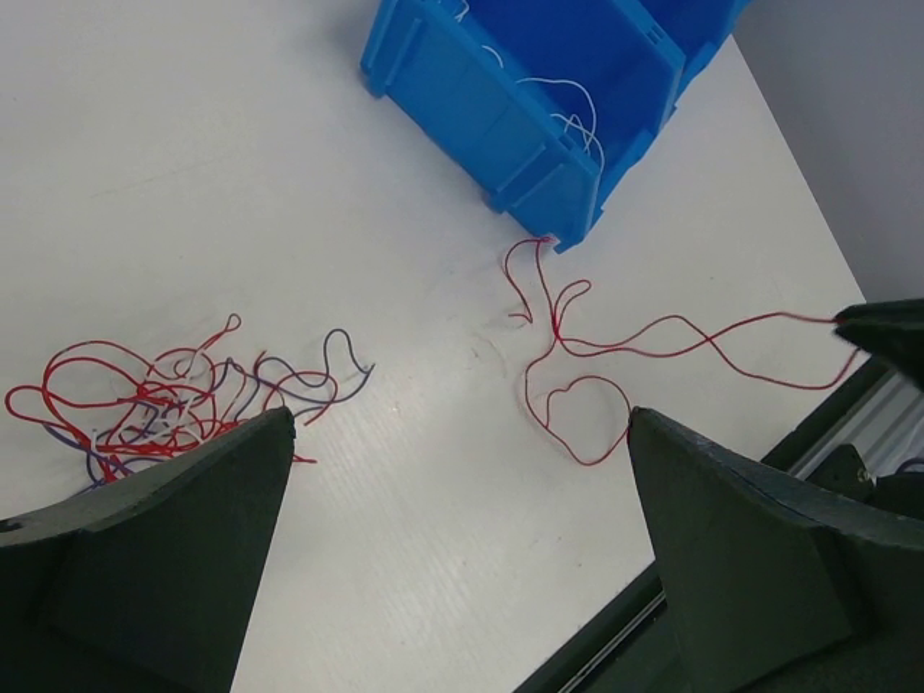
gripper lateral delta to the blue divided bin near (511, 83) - Right 3.2 cm
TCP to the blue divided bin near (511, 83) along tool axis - 29.8 cm
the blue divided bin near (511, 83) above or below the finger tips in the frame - Above
